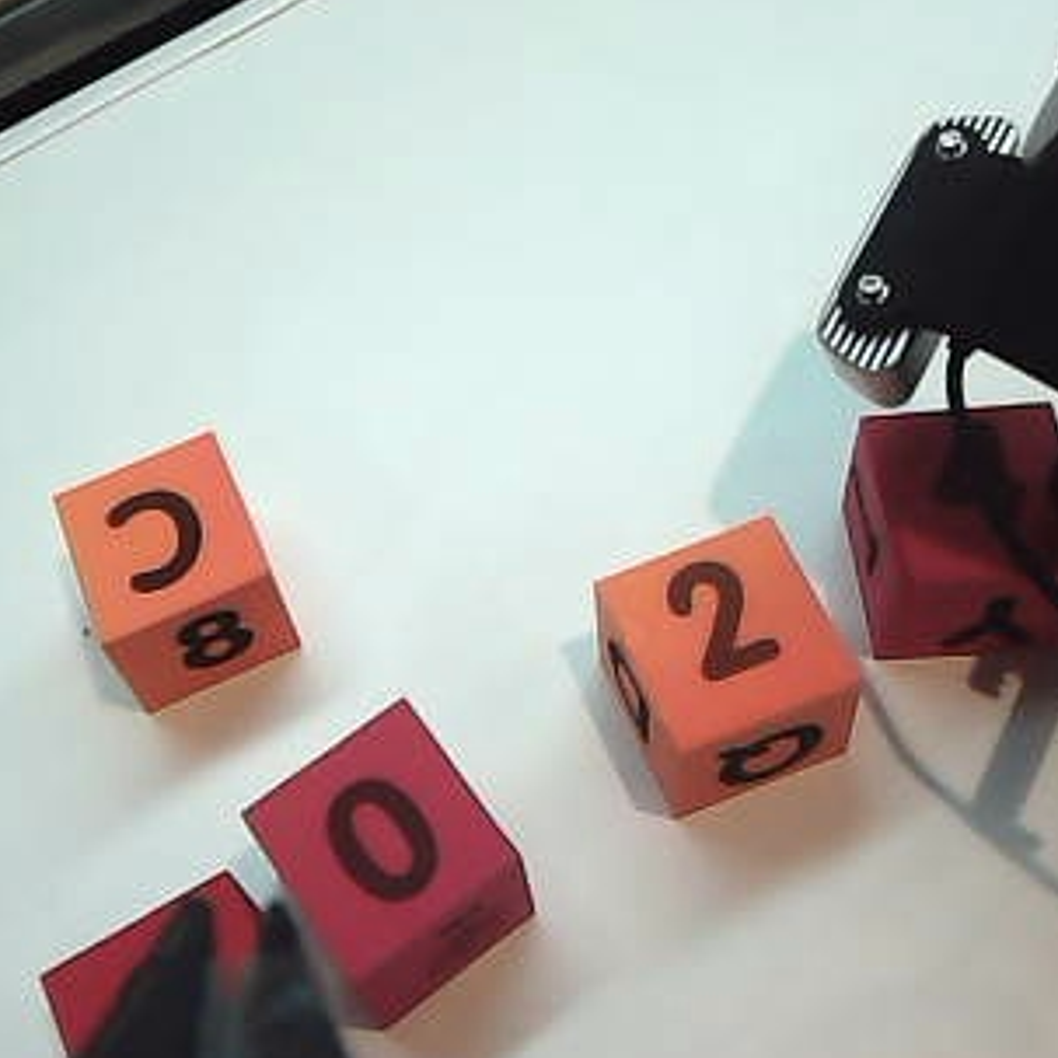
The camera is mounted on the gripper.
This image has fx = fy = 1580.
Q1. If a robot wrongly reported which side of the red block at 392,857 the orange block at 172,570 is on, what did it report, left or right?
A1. Right

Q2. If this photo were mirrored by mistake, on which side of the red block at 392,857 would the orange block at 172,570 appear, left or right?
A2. Right

